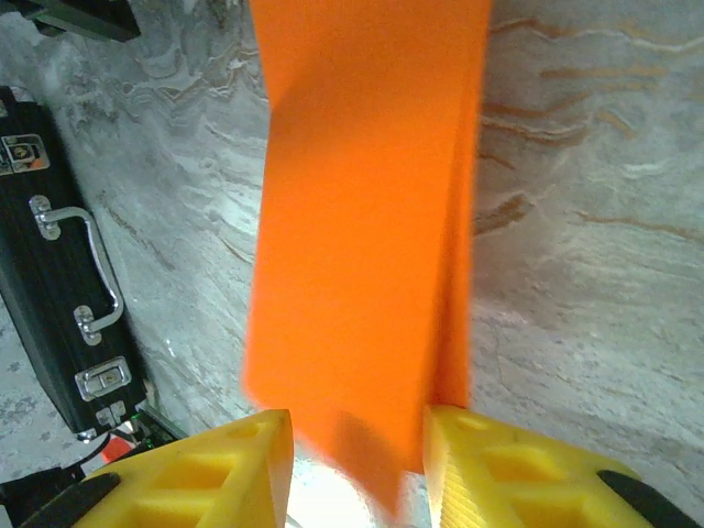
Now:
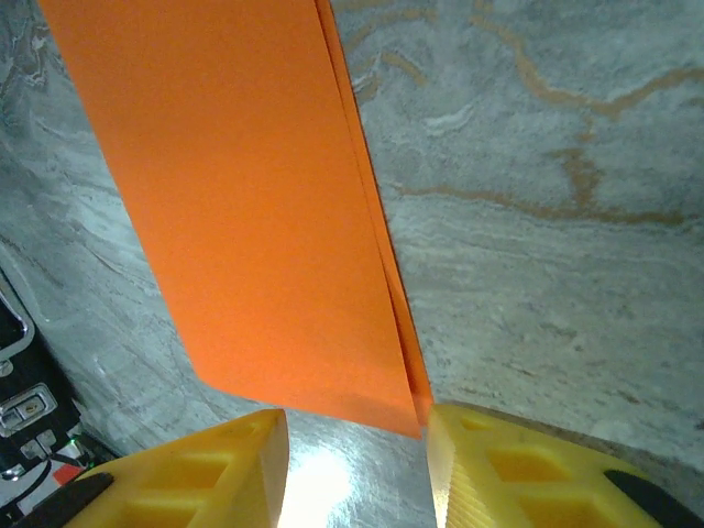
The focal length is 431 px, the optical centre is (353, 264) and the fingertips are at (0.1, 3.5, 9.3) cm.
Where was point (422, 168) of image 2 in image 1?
[611, 202]
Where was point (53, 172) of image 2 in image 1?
[206, 168]
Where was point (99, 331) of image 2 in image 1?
[202, 314]
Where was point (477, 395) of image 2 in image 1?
[619, 395]
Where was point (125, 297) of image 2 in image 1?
[246, 284]
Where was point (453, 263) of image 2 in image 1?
[623, 280]
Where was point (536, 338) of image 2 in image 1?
[692, 348]
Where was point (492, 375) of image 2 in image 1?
[639, 378]
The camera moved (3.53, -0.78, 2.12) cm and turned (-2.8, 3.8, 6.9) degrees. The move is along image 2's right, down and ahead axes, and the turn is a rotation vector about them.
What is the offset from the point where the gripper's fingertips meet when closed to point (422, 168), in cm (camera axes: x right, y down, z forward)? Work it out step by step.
Match in image 1: (611, 202)
Lens distortion: small
With the camera's turn undone = (611, 202) rotated by (2.8, -3.8, -6.9) degrees = (566, 155)
Parallax in x = 566 − 422 = 144 px
Pixels from centre = 566 − 353 = 213 px
Depth = (focal length × move right − pixels from centre × move ahead) ÷ parallax = (431 × 3.53 − 213 × 2.12) ÷ 144 = (1521.43 − 451.56) ÷ 144 = 1069.87 ÷ 144 = 7.4 cm
Right of the camera = (x − centre x) × depth ÷ focal length = (422 − 353) × 7.4 ÷ 431 = 1.2 cm
Down from the camera = (y − centre y) × depth ÷ focal length = (168 − 264) × 7.4 ÷ 431 = -1.6 cm
From the fingertips = (right, down, depth) − fingertips = (1.2, -1.6, 7.4) − (0.1, 3.5, 9.3) = (1.1, -5.1, -1.9) cm
Between the fingers? no
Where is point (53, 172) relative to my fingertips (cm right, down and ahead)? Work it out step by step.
Match in image 1: (206, 168)
Lens distortion: small
With the camera's turn undone = (206, 168) rotated by (2.8, -3.8, -6.9) degrees = (159, 164)
Parallax in x = 159 − 53 = 106 px
Pixels from centre = 159 − 353 = -194 px
Depth = (focal length × move right − pixels from centre × move ahead) ÷ parallax = (431 × 3.53 − (-194) × 2.12) ÷ 106 = (1521.43 − (-411.28)) ÷ 106 = 1932.71 ÷ 106 = 18.2 cm
Right of the camera ≈ -12.8 cm
Down from the camera ≈ -4.0 cm
From the fingertips = (right, down, depth) − fingertips = (-12.8, -4.0, 18.2) − (0.1, 3.5, 9.3) = (-12.9, -7.5, 8.9) cm
Between the fingers? no
